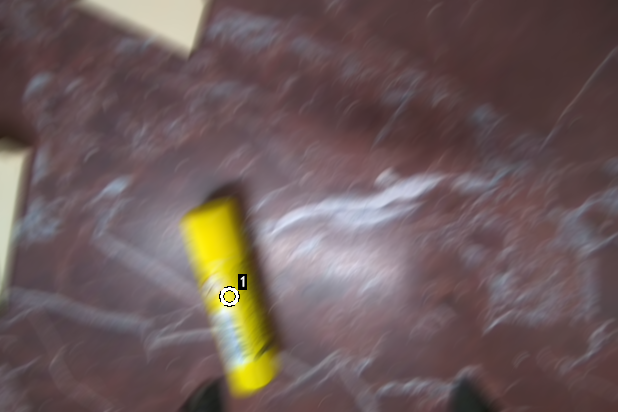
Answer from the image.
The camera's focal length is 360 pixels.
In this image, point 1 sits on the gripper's left.
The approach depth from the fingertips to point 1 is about 0.082 m.
